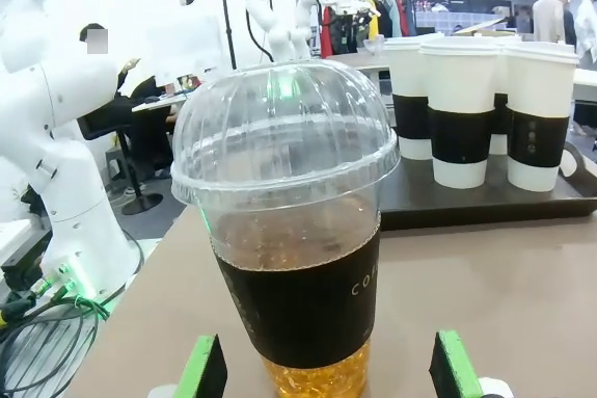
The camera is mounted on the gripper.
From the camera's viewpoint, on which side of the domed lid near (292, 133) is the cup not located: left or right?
Left.
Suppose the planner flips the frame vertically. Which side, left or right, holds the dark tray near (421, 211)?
Right.
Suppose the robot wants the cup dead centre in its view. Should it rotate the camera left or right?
Right.
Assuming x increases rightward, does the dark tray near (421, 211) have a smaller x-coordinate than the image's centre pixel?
No.
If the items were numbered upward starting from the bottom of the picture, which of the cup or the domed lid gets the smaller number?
The domed lid.
